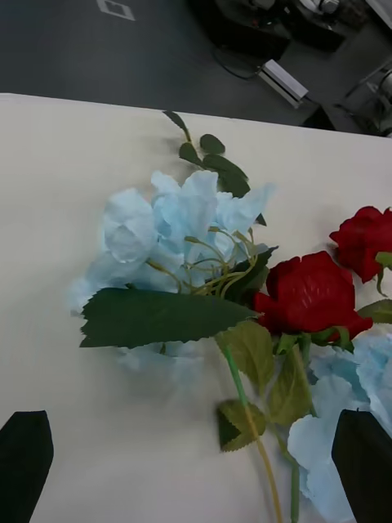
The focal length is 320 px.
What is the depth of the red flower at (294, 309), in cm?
24.2
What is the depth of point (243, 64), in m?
2.349
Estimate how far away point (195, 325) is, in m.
0.141
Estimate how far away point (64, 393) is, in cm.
19.4
